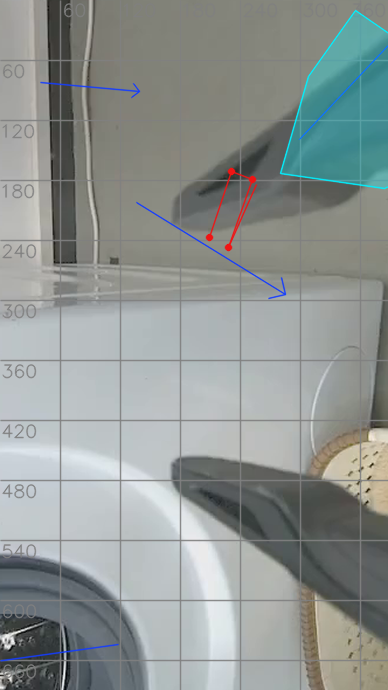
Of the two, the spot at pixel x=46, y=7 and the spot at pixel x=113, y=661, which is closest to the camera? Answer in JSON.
{"result": "spot at pixel x=113, y=661"}
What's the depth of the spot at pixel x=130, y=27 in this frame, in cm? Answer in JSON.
{"result_cm": 78.1}
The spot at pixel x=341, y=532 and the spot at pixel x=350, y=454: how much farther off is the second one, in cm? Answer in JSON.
{"result_cm": 40.4}
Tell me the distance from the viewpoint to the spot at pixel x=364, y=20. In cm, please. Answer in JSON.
{"result_cm": 56.6}
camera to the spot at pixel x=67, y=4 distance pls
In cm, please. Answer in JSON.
{"result_cm": 82.8}
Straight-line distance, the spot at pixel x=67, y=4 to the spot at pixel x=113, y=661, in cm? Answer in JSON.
{"result_cm": 85.2}
